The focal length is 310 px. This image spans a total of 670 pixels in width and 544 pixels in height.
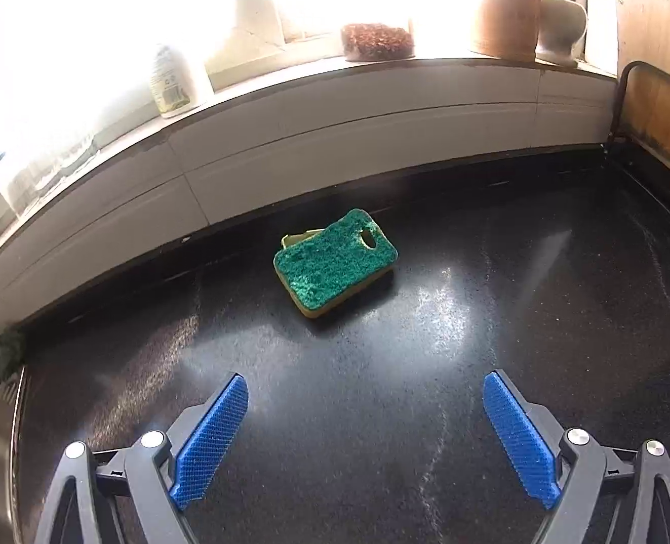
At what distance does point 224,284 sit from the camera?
0.33m

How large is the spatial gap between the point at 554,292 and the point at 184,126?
0.40 m

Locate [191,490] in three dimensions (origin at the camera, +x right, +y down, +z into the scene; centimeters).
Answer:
(-4.0, 5.7, 6.2)

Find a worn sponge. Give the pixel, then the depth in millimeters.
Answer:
(336,269), 268 millimeters

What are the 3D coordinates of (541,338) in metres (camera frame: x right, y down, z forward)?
(0.176, 0.056, 0.220)

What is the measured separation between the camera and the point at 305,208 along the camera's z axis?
0.34 meters

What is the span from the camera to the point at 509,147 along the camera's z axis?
350mm

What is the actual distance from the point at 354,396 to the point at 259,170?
242mm

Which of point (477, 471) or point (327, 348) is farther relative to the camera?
point (327, 348)

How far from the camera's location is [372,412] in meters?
0.21

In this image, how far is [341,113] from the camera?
0.29 meters

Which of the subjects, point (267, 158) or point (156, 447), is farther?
point (267, 158)

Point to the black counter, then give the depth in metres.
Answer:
(361, 467), 0.186 metres

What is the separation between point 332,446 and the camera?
200mm

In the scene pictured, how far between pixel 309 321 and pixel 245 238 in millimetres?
138

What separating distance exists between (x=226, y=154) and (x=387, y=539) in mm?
361

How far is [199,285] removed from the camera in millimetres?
340

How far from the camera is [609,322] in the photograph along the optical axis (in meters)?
0.21

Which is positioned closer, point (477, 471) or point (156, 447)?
point (156, 447)
